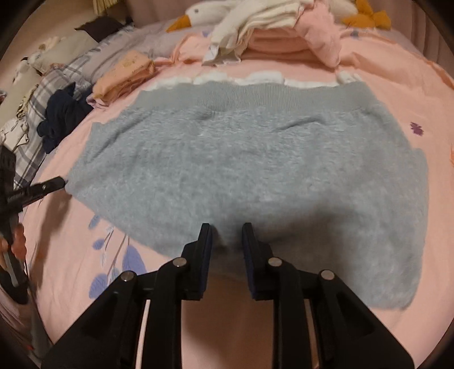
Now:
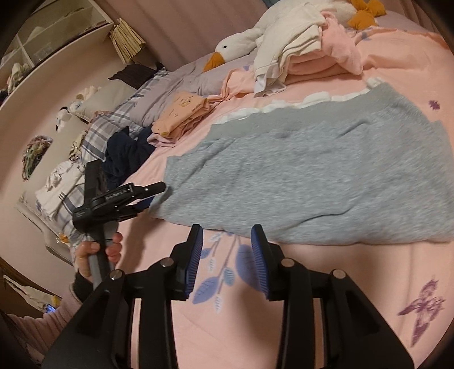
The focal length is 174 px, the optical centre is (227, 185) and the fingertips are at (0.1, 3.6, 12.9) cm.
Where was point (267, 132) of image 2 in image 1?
[187, 108]
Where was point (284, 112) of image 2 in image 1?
[217, 87]
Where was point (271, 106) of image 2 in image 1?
[205, 78]
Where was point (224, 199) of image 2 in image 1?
[119, 187]
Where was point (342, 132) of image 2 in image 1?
[282, 126]
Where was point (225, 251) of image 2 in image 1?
[114, 249]
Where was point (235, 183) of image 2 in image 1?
[131, 170]
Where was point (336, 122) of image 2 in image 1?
[278, 111]
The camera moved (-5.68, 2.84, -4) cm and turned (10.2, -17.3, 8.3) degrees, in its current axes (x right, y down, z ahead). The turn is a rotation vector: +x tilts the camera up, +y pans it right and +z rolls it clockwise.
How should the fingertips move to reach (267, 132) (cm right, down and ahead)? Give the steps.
Same point in image 1: (187, 108)
Lens distortion: too large to triangulate
Estimated depth ≈ 24.8 cm
Right of the camera ≈ 6.1 cm
Down from the camera ≈ -7.9 cm
Offset = (right, down, depth) − fingertips = (6.1, -7.9, 24.8) − (0.1, 3.6, 12.9) = (6.0, -11.5, 11.9) cm
Between the fingers? no
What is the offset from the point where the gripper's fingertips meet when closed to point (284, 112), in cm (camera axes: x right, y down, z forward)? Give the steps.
Same point in image 1: (217, 87)
Lens distortion: too large to triangulate
Estimated depth ≈ 24.0 cm
Right of the camera ≈ 8.8 cm
Down from the camera ≈ -11.1 cm
Offset = (right, down, depth) − fingertips = (8.8, -11.1, 24.0) − (0.1, 3.6, 12.9) = (8.7, -14.7, 11.1) cm
Between the fingers? no
